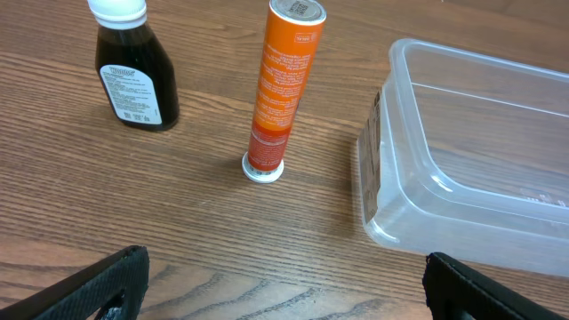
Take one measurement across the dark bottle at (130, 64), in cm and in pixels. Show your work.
Physical size ~ 4.8 cm
Edges: (96, 69), (169, 59)
Apparent size = sqrt((169 - 96)**2 + (69 - 59)**2) = 74 px
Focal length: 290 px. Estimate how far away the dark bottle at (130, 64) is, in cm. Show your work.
Depth = focal length * physical size / apparent size = 290 * 4.8 / 74 = 18.8 cm
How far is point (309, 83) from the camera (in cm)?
31.9
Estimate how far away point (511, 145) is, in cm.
31.9
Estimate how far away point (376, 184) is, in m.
0.199
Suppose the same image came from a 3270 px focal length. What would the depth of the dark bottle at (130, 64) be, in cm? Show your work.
Depth = focal length * physical size / apparent size = 3270 * 4.8 / 74 = 212.1 cm
